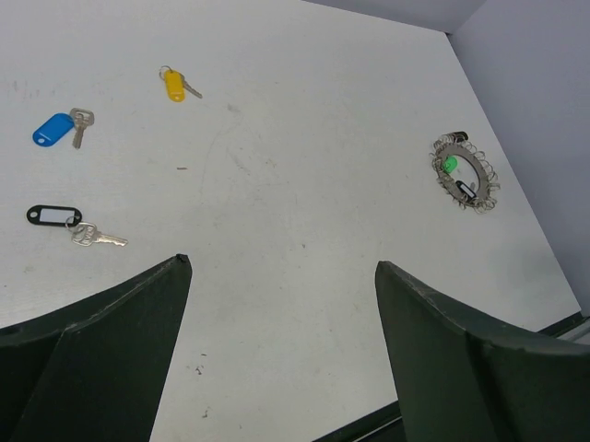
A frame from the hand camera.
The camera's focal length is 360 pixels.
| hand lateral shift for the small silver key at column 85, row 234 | left 21.4 centimeters |
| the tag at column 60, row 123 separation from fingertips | 38.4 centimeters |
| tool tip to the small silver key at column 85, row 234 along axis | 14.6 centimeters |
